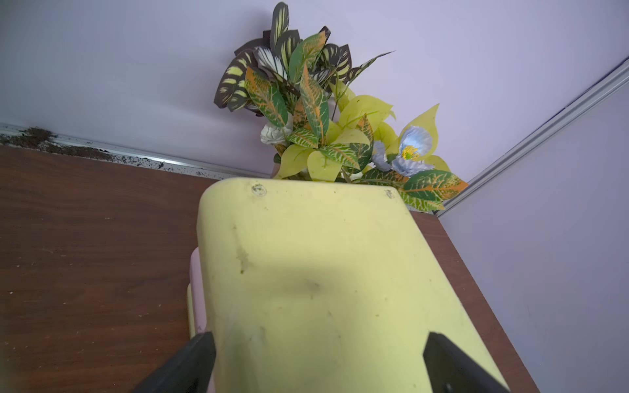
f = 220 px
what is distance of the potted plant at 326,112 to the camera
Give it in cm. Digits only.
22.3
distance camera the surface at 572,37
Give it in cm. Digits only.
39.4
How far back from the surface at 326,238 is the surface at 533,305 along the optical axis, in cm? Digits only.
41.3
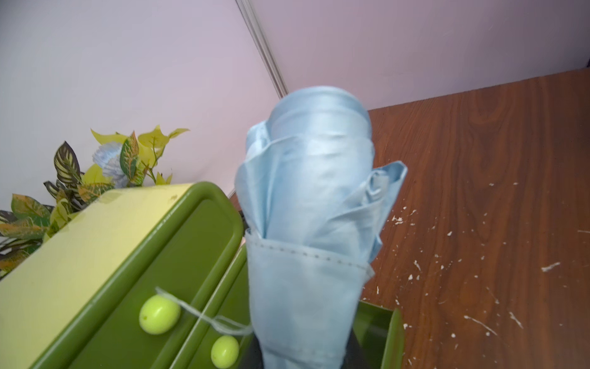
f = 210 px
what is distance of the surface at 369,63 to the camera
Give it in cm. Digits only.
59.1
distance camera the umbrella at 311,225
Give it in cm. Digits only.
6.2
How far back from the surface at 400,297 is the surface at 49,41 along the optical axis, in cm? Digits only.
13.5
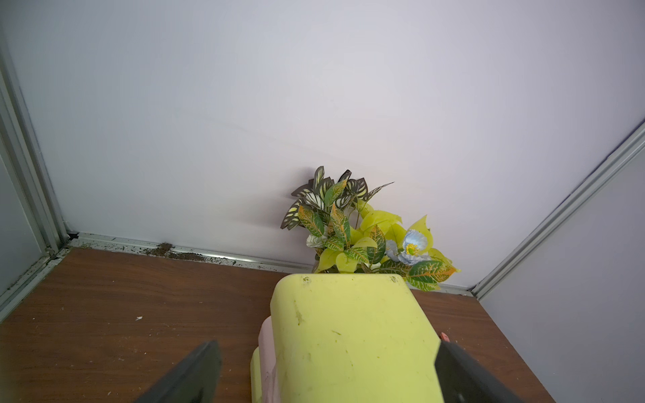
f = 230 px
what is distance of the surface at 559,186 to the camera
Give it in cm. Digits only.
59.1
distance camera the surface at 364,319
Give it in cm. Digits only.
25.0
